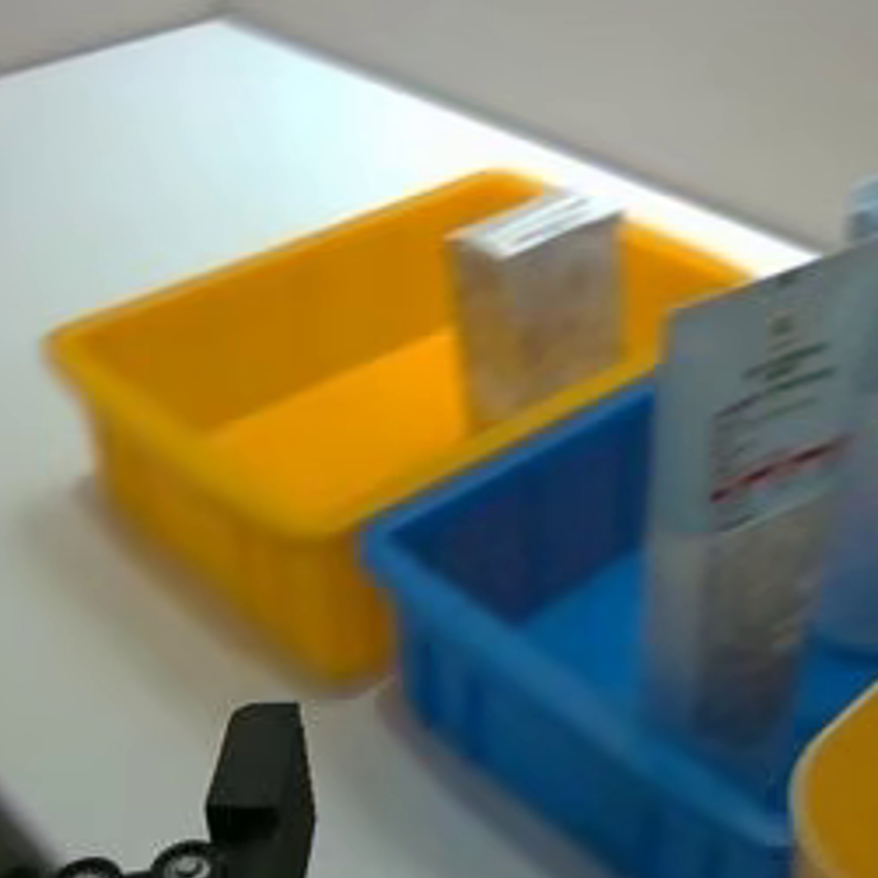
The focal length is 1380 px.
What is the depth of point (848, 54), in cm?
66.8
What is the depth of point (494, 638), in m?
0.414
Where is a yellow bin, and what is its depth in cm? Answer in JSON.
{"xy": [246, 418], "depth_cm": 62.0}
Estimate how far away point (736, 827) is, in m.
0.357
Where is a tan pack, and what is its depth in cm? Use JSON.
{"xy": [540, 288], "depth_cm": 51.2}
